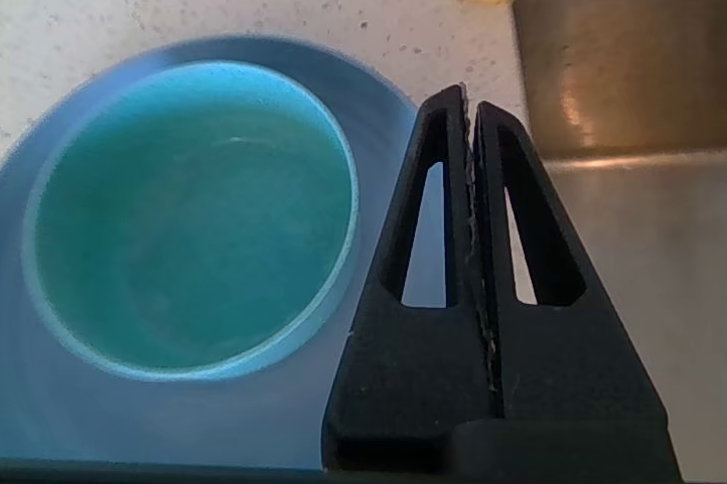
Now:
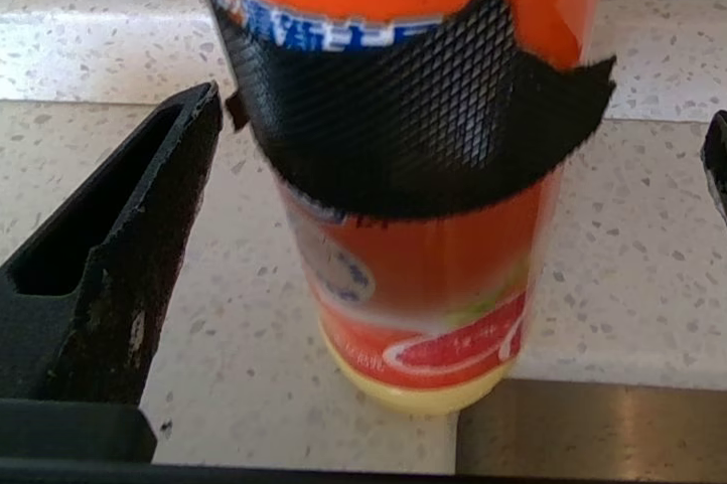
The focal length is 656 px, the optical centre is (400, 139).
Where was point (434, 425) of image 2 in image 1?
[501, 6]
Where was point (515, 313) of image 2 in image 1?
out of view
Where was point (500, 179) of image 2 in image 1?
out of view
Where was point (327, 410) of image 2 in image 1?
[446, 7]
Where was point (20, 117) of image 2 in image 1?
out of view
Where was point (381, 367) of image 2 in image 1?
out of view
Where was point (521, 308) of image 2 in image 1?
out of view
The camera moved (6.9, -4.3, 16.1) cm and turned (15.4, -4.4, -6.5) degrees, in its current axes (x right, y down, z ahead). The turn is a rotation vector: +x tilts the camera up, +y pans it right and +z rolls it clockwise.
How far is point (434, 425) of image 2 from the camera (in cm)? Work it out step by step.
Same point in image 1: (501, 6)
Lens distortion: small
With the camera's turn undone = (501, 6) rotated by (-15.4, 4.4, 6.5) degrees = (556, 198)
Parallax in y = 198 - 425 = -227 px
Pixels from centre = 198 - 139 = 59 px
Depth = (focal length · move down - pixels from centre · move ahead) / parallax = (656 · (-4.3) - 59 · 16.1) / (-227) = (-2820.8 - 949.9) / (-227) = -3770.7 / (-227) = 16.6 cm
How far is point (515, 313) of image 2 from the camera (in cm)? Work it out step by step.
Same point in image 1: out of view, so can't triangulate
Depth ≈ 13.2 cm
